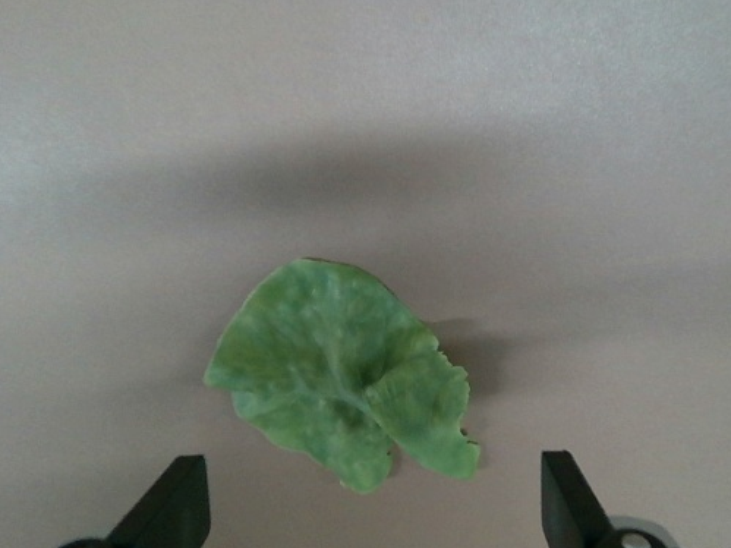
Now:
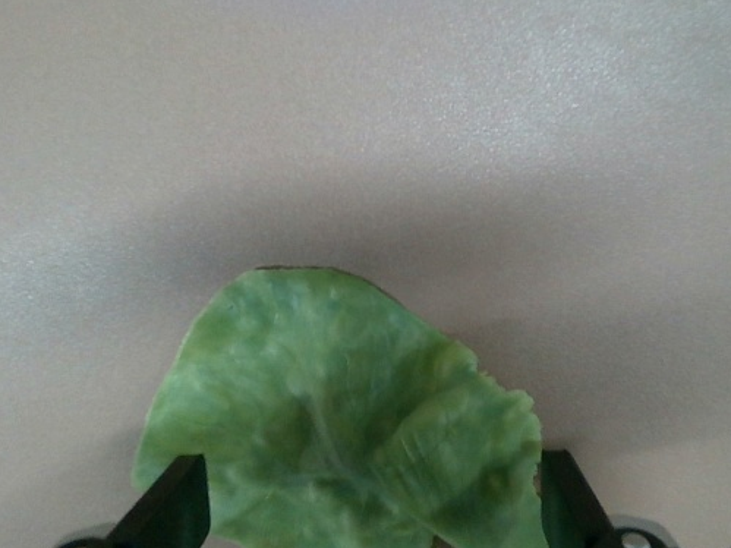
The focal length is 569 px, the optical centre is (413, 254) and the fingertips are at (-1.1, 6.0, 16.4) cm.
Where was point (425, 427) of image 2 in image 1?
[399, 379]
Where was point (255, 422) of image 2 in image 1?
[289, 356]
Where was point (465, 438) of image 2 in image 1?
[422, 390]
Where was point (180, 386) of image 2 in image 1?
[243, 325]
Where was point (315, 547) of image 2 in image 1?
[312, 441]
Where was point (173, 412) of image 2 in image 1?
[236, 341]
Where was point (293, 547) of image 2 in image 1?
[297, 439]
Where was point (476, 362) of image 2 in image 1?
[437, 345]
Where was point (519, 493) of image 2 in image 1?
[449, 427]
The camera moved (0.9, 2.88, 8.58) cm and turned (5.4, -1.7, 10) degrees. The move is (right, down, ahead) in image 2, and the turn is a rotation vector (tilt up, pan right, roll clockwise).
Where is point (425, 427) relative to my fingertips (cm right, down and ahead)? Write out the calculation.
In image 1: (399, 379)
Lens distortion: small
Corrected for the turn = (399, 379) rotated by (-5.4, 1.7, -10) degrees = (443, 435)
Shift in x = 443 - 425 = 18 px
Pixels from centre = 443 - 413 = 30 px
Depth = (focal length × move right - pixels from centre × move ahead) / shift = (569 × 0.9 - 30 × 8.58) / 18 = (512.1 - 257.4) / 18 = 254.7 / 18 = 14.1 cm
Right of the camera = (x - centre x) × depth / focal length = (425 - 413) × 14.1 / 569 = 0.3 cm
Down from the camera = (y - centre y) × depth / focal length = (427 - 254) × 14.1 / 569 = 4.3 cm
From the fingertips = (right, down, depth) - fingertips = (0.3, 4.3, 14.1) - (-1.1, 6.0, 16.4) = (1.4, -1.7, -2.3) cm
Would closing now pinch that exact spot? no
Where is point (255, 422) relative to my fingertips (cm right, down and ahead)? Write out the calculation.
In image 1: (289, 356)
Lens distortion: small
Corrected for the turn = (289, 356) rotated by (-5.4, 1.7, -10) degrees = (328, 431)
Shift in x = 328 - 255 = 73 px
Pixels from centre = 328 - 413 = -85 px
Depth = (focal length × move right - pixels from centre × move ahead) / shift = (569 × 0.9 - (-85) × 8.58) / 73 = (512.1 - (-729.3)) / 73 = 1241.4 / 73 = 17.0 cm
Right of the camera = (x - centre x) × depth / focal length = (255 - 413) × 17.0 / 569 = -4.7 cm
Down from the camera = (y - centre y) × depth / focal length = (422 - 254) × 17.0 / 569 = 5.0 cm
From the fingertips = (right, down, depth) - fingertips = (-4.7, 5.0, 17.0) - (-1.1, 6.0, 16.4) = (-3.6, -1.0, 0.6) cm
Would closing now pinch that exact spot? maybe
